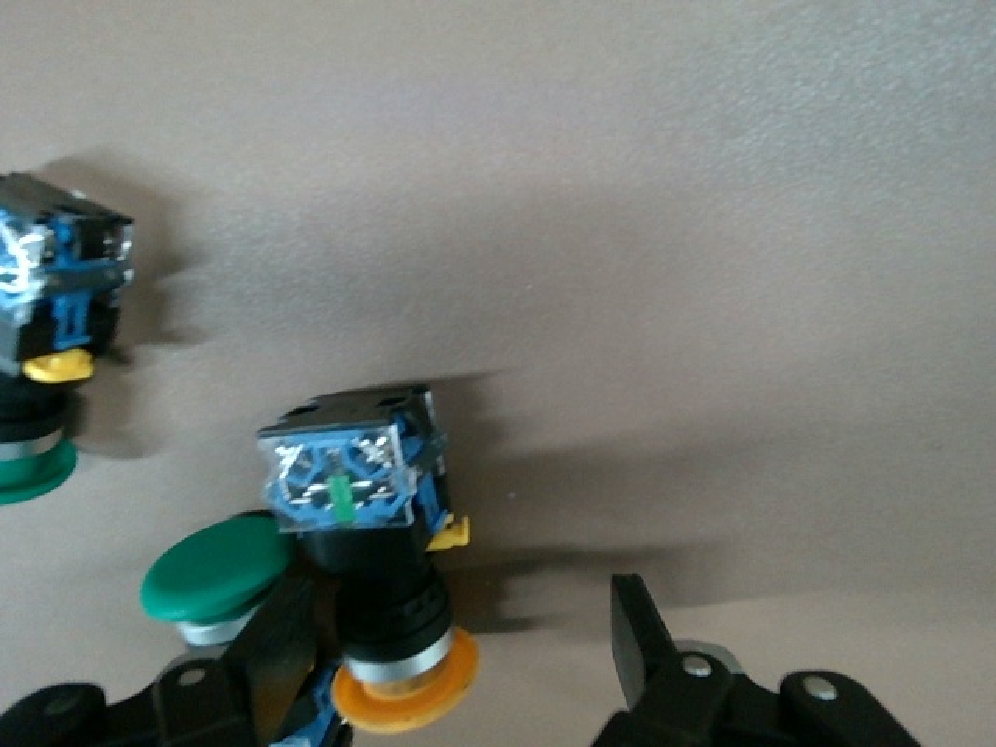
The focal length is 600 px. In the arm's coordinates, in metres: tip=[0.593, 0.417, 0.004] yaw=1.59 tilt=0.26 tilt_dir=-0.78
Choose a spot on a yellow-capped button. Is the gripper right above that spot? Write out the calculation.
Yellow-capped button: at (366, 543)
Going straight down, the gripper lands at: (461, 595)
Error right in the picture: about -0.015 m
Error up in the picture: about 0.028 m
Picture right, in the arm's axes = (cos(yaw), sin(yaw)) = (cos(1.59), sin(1.59)) = (-0.019, 1.000)
Picture up, in the arm's axes = (-sin(yaw), cos(yaw)) = (-1.000, -0.019)
Move = error right * picture right + error up * picture up = -0.015 * (-0.019, 1.000) + 0.028 * (-1.000, -0.019) = (-0.028, -0.016) m
New position = tip + move = (0.593, 0.417) + (-0.028, -0.016) = (0.565, 0.401) m
Distance to move = sqrt((-0.028)^2 + (-0.016)^2) = 0.032 m
Lined up (within 0.02 m)? 0.032 >= 0.02, so no
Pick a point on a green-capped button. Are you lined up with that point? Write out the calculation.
Green-capped button: at (210, 576)
Going straight down, the gripper lands at: (461, 595)
Error right in the picture: about -0.056 m
Error up in the picture: about 0.016 m
Picture right, in the arm's axes = (cos(yaw), sin(yaw)) = (cos(1.59), sin(1.59)) = (-0.019, 1.000)
Picture up, in the arm's axes = (-sin(yaw), cos(yaw)) = (-1.000, -0.019)
Move = error right * picture right + error up * picture up = -0.056 * (-0.019, 1.000) + 0.016 * (-1.000, -0.019) = (-0.015, -0.056) m
New position = tip + move = (0.593, 0.417) + (-0.015, -0.056) = (0.578, 0.361) m
Distance to move = sqrt((-0.015)^2 + (-0.056)^2) = 0.058 m
Lined up (within 0.02 m)? 0.058 >= 0.02, so no
